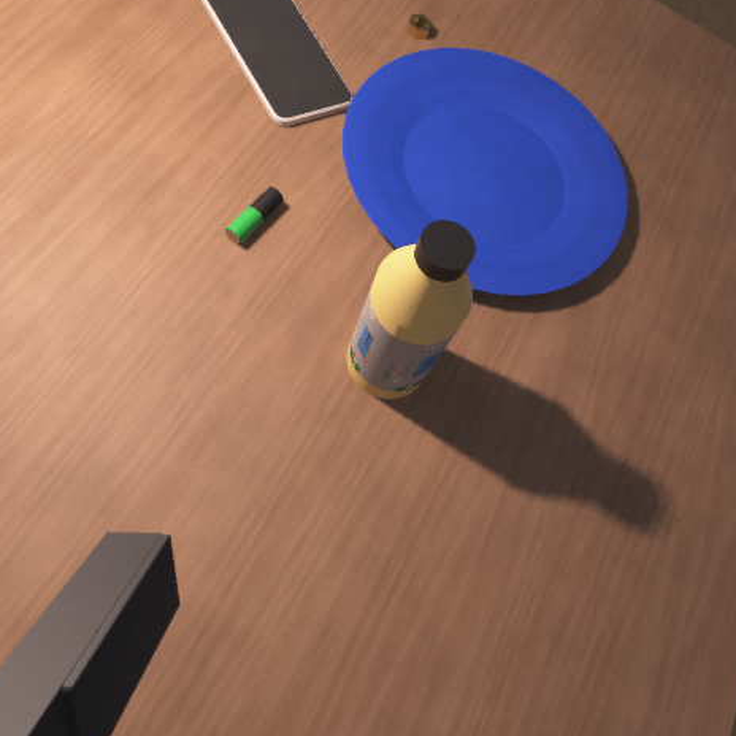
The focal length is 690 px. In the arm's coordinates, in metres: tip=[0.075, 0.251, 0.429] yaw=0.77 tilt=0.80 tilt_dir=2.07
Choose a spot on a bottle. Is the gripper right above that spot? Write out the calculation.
Bottle: at (413, 311)
Going straight down, the gripper lands at: (302, 638)
Error right in the image ≈ 0.034 m
Error up in the image ≈ 0.165 m
Image right, in the arm's axes = (cos(yaw), sin(yaw)) = (cos(0.77), sin(0.77)) = (0.718, 0.696)
Image up, in the arm's axes = (-sin(yaw), cos(yaw)) = (-0.696, 0.718)
Move = error right * image right + error up * image up = 0.034 * (0.718, 0.696) + 0.165 * (-0.696, 0.718) = (-0.090, 0.142) m
Goal = tip + move = (0.075, 0.251) + (-0.090, 0.142) = (-0.015, 0.393) m
Length of the move = sqrt((-0.090)^2 + 0.142^2) = 0.168 m
Lined up (within 0.02 m)? 0.168 >= 0.02, so no
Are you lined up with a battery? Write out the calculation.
Battery: at (254, 214)
Going straight down, the gripper lands at: (302, 638)
Error right in the image ≈ -0.061 m
Error up in the image ≈ 0.282 m
Image right, in the arm's axes = (cos(yaw), sin(yaw)) = (cos(0.77), sin(0.77)) = (0.718, 0.696)
Image up, in the arm's axes = (-sin(yaw), cos(yaw)) = (-0.696, 0.718)
Move = error right * image right + error up * image up = -0.061 * (0.718, 0.696) + 0.282 * (-0.696, 0.718) = (-0.240, 0.160) m
Goal = tip + move = (0.075, 0.251) + (-0.240, 0.160) = (-0.165, 0.411) m
Length of the move = sqrt((-0.240)^2 + 0.160^2) = 0.288 m
Lined up (within 0.02 m)? 0.288 >= 0.02, so no
